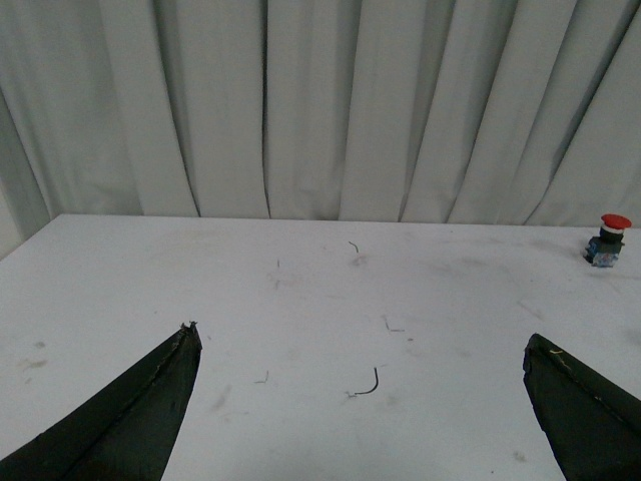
### I want to know how far the table located at (120, 271) is from the point at (365, 196). A rough figure will do.
0.38 m

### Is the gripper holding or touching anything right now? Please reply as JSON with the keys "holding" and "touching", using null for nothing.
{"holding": null, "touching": null}

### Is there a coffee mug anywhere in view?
No, there isn't.

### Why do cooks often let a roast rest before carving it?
Resting lets the meat hold on to more of its juices when it's cut.

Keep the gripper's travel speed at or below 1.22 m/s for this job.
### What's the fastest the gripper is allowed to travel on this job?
The gripper may travel at up to 1.22 m/s.

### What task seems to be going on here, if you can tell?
Unclear; no task is evident yet.

